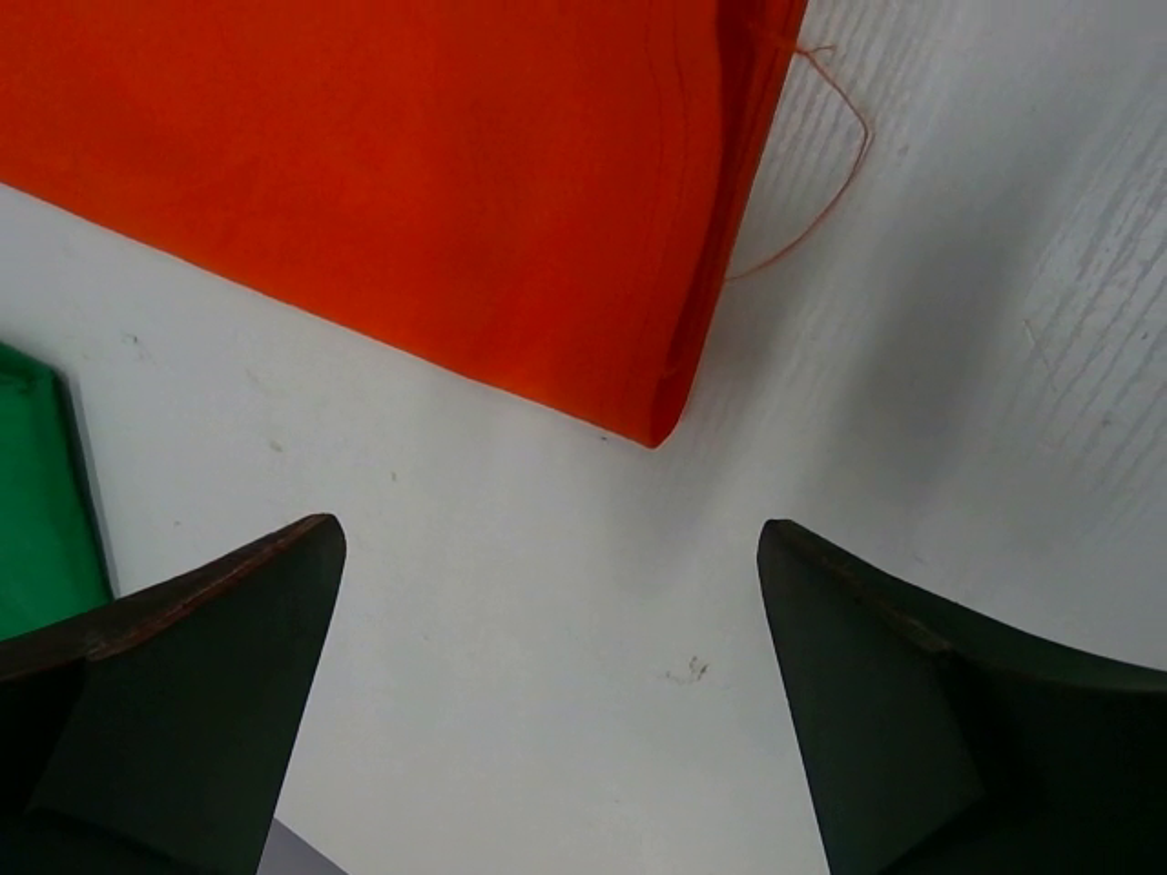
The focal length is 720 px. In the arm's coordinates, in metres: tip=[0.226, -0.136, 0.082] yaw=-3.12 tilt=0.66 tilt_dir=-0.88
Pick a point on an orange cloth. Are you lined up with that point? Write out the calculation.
Orange cloth: at (496, 186)
Going straight down, the gripper lands at: (649, 440)
Offset right in the image ≈ -0.049 m
Offset up in the image ≈ 0.066 m
Image right, in the arm's axes = (cos(yaw), sin(yaw)) = (cos(-3.12), sin(-3.12)) = (-1.000, -0.022)
Image up, in the arm's axes = (-sin(yaw), cos(yaw)) = (0.022, -1.000)
Move = offset right · image right + offset up · image up = -0.049 · (-1.000, -0.022) + 0.066 · (0.022, -1.000) = (0.050, -0.065) m
Goal = tip + move = (0.226, -0.136) + (0.050, -0.065) = (0.276, -0.201) m
Length of the move = √(0.050² + (-0.065)²) = 0.082 m
Lined up (within 0.02 m)? 0.082 ≥ 0.02, so no
